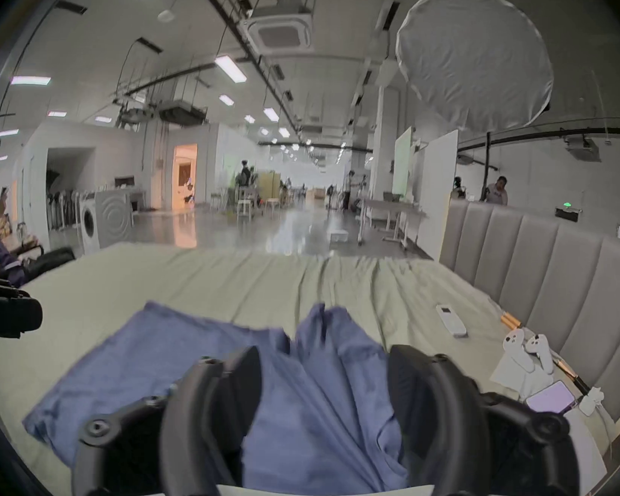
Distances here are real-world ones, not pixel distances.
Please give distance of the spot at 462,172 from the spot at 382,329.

9.810 meters

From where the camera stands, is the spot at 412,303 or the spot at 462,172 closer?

The spot at 412,303

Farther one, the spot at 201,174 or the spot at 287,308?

The spot at 201,174

